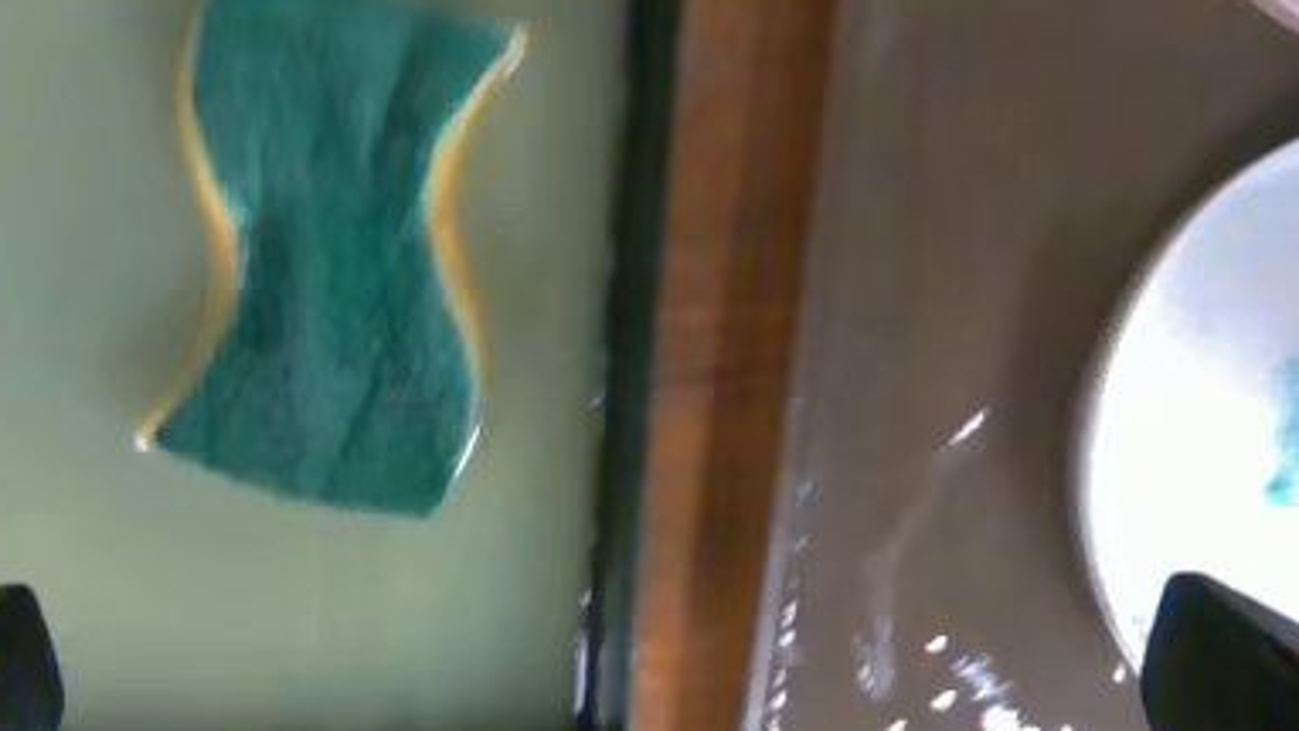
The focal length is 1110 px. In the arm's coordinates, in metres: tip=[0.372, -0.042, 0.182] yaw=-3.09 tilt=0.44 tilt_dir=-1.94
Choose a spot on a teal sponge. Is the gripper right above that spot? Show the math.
Teal sponge: pixel (338, 229)
Going straight down, the gripper lands at: (474, 352)
Offset right in the picture ≈ -0.031 m
Offset up in the picture ≈ 0.030 m
Picture right, in the arm's axes = (cos(yaw), sin(yaw)) = (cos(-3.09), sin(-3.09)) = (-0.999, -0.052)
Picture up, in the arm's axes = (-sin(yaw), cos(yaw)) = (0.052, -0.999)
Move = offset right × picture right + offset up × picture up = -0.031 × (-0.999, -0.052) + 0.030 × (0.052, -0.999) = (0.033, -0.028) m
Target = tip + move = (0.372, -0.042) + (0.033, -0.028) = (0.405, -0.070) m
Length of the move = √(0.033² + (-0.028)²) = 0.043 m
Lined up (within 0.02 m)? 0.043 ≥ 0.02, so no
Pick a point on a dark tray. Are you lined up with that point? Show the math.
Dark tray: pixel (947, 317)
Going straight down, the gripper lands at: (474, 352)
Offset right in the picture ≈ 0.131 m
Offset up in the picture ≈ 0.004 m
Picture right, in the arm's axes = (cos(yaw), sin(yaw)) = (cos(-3.09), sin(-3.09)) = (-0.999, -0.052)
Picture up, in the arm's axes = (-sin(yaw), cos(yaw)) = (0.052, -0.999)
Move = offset right × picture right + offset up × picture up = 0.131 × (-0.999, -0.052) + 0.004 × (0.052, -0.999) = (-0.131, -0.011) m
Target = tip + move = (0.372, -0.042) + (-0.131, -0.011) = (0.241, -0.053) m
Length of the move = √((-0.131)² + (-0.011)²) = 0.131 m
Lined up (within 0.02 m)? 0.131 ≥ 0.02, so no
